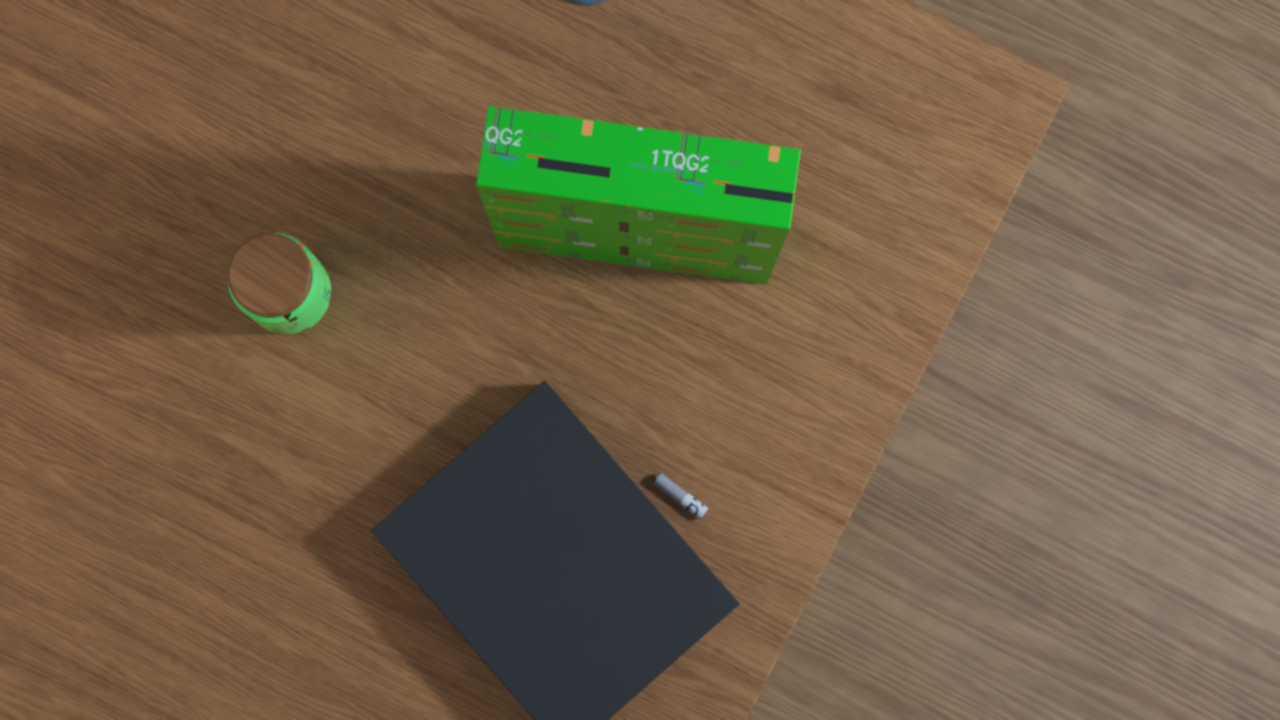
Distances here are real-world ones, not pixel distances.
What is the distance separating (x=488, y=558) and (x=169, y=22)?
47.6 cm

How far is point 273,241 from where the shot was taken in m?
1.89

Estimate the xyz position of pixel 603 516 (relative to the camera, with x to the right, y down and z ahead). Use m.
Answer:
(-0.027, 0.114, 1.947)

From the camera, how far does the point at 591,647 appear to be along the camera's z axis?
193.9 cm

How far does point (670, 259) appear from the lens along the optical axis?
193.5 cm

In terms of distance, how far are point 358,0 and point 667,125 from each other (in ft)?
0.83

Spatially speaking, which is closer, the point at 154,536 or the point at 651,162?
the point at 651,162

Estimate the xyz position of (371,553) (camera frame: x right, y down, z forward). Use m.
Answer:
(-0.200, 0.144, 1.982)

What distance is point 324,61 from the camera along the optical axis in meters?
2.02

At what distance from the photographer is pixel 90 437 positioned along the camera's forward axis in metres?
1.99

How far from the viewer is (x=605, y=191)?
1706 millimetres

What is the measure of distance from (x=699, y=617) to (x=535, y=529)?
13.6 cm

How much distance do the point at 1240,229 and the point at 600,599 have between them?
3.516ft

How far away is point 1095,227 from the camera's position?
2.74 metres

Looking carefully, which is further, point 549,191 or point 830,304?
point 830,304

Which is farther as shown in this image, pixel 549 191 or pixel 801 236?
pixel 801 236

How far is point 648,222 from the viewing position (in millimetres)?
1764
